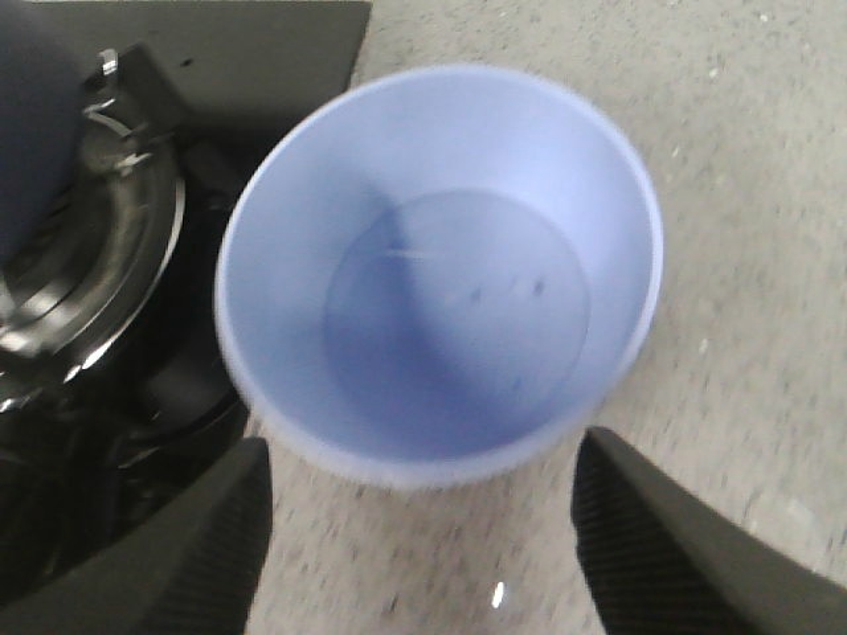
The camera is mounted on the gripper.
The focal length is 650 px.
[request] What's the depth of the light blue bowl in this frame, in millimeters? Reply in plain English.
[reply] That's 282mm.
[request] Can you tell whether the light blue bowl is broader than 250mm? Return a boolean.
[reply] false
